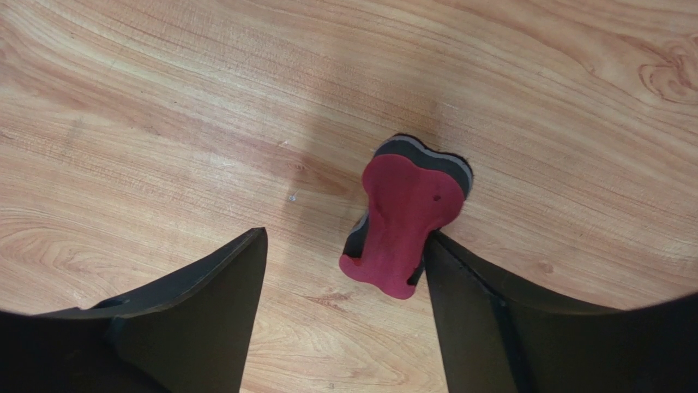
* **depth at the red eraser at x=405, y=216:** 134 millimeters
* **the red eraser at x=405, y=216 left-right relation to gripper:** Right
